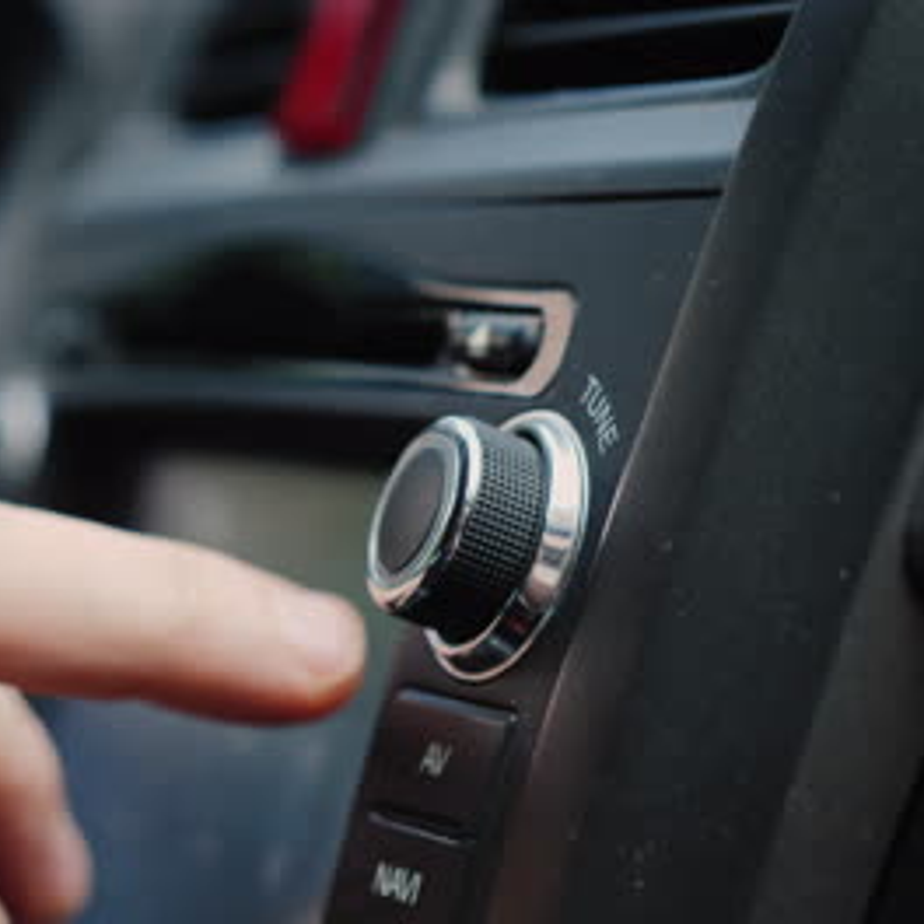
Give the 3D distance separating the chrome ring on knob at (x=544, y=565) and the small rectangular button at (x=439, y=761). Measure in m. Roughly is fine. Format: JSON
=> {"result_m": 0.03}
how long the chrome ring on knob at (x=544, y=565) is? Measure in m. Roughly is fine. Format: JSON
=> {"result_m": 0.03}
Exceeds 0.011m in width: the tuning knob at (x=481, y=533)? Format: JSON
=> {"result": true}
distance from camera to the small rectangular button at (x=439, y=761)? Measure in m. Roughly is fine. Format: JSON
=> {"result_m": 0.37}
